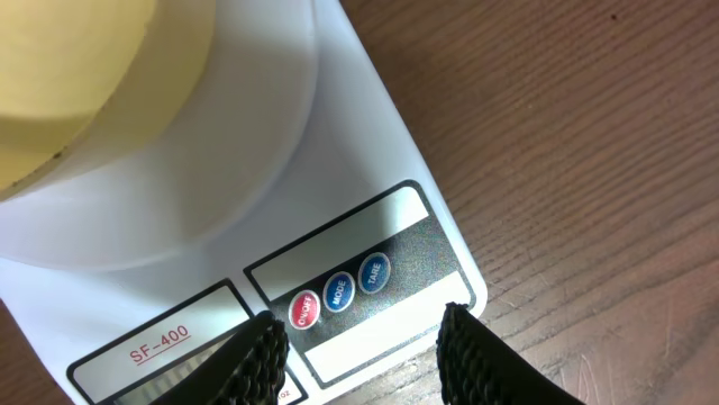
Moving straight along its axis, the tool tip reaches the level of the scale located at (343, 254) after 37 mm.
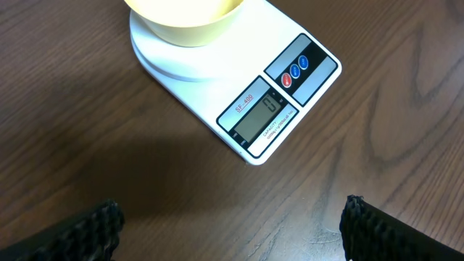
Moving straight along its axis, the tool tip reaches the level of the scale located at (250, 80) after 166 mm.
